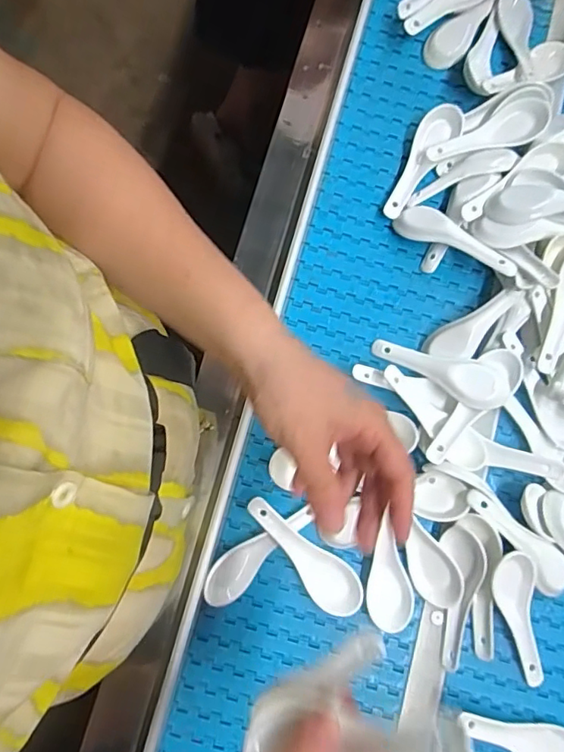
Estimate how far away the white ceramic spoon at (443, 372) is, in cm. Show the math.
Edge pixels: (371, 348), (509, 395)
True size across the view ≈ 13.3 cm
Size in pixels = √((509 - 371)² + (395 - 348)²) = 146 px
Focal length ≈ 530 px
Distance = focal length × true size / size in pixels = 530 × 13.3 / 146 = 48.3 cm
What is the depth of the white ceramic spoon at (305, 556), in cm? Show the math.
Edge pixels: (257, 497), (356, 612)
True size across the view ≈ 13.1 cm
Size in pixels = √((356 - 257)² + (612 - 497)²) = 152 px
Distance = focal length × true size / size in pixels = 530 × 13.1 / 152 = 45.7 cm
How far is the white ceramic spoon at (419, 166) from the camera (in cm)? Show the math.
Edge pixels: (460, 109), (382, 213)
True size across the view ≈ 12.9 cm
Size in pixels = √((460 - 382)² + (213 - 109)²) = 130 px
Distance = focal length × true size / size in pixels = 530 × 12.9 / 130 = 52.6 cm
